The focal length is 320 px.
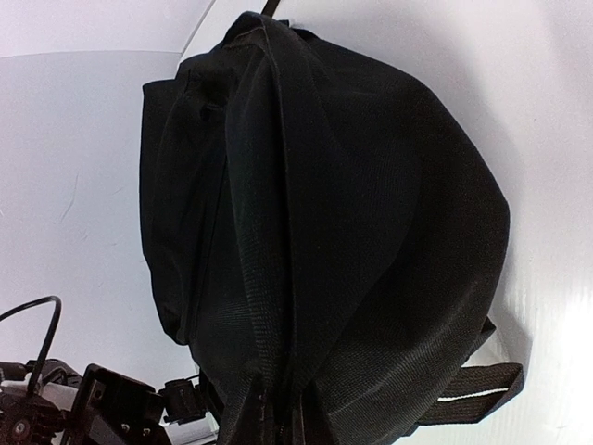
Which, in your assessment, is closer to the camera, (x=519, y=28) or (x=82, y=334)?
(x=519, y=28)

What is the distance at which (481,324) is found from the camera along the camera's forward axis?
0.454 ft

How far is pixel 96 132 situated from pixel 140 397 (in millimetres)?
646

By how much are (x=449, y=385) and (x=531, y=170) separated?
0.139 metres

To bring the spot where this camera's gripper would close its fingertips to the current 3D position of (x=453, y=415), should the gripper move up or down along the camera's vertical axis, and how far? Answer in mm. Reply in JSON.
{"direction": "down", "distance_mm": 73}

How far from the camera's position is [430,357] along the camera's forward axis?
0.419 ft

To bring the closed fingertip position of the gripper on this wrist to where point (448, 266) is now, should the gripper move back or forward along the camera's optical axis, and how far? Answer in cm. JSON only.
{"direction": "forward", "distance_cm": 4.8}

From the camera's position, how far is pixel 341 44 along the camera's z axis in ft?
0.828

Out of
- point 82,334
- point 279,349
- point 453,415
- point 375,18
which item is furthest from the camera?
point 82,334

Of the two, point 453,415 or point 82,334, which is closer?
point 453,415

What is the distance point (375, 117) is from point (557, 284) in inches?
5.59

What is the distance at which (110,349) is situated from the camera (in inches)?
24.75

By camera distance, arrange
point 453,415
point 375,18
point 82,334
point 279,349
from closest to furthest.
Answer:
1. point 279,349
2. point 453,415
3. point 375,18
4. point 82,334

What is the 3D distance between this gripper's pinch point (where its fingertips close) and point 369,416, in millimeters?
60

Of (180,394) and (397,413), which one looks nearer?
(397,413)

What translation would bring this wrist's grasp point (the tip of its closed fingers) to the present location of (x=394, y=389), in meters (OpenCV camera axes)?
(0.044, 0.023, 0.030)

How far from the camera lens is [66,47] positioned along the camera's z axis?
563mm

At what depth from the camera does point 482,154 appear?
0.168m

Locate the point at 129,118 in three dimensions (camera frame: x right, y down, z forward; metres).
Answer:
(-0.388, -0.253, 0.677)

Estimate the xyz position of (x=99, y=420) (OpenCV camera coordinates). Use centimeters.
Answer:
(-12.4, 12.8, 15.5)

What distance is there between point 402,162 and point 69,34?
0.773 metres

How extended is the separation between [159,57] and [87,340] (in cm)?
72.7

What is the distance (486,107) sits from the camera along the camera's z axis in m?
0.159

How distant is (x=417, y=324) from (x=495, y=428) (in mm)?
141

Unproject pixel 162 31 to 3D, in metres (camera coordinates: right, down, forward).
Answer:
(-0.303, -0.455, 0.626)

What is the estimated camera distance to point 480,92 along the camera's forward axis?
16.0 cm

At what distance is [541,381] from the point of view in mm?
138
